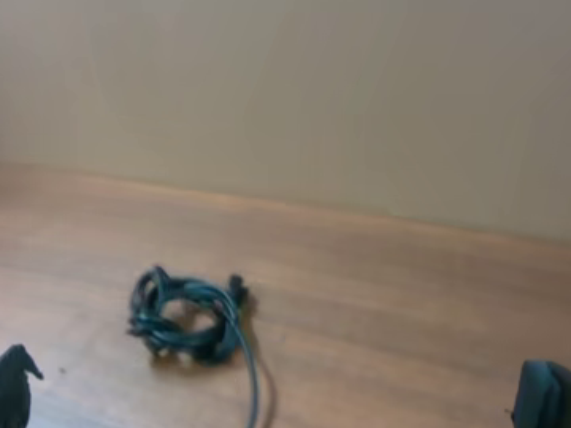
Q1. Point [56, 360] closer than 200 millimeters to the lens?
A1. Nope.

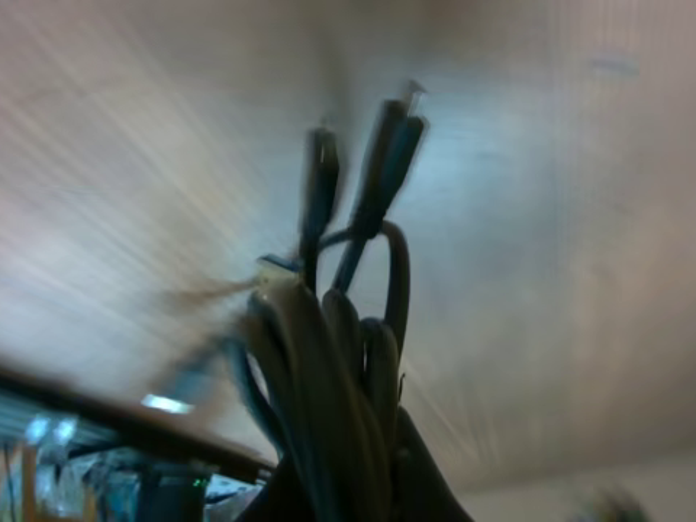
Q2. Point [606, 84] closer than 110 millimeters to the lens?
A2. Nope.

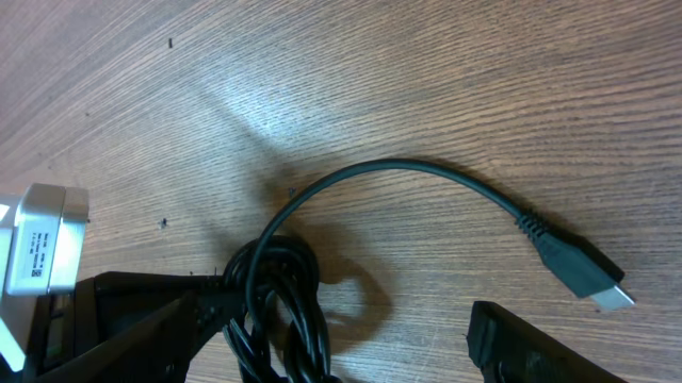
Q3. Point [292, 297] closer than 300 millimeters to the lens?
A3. Yep.

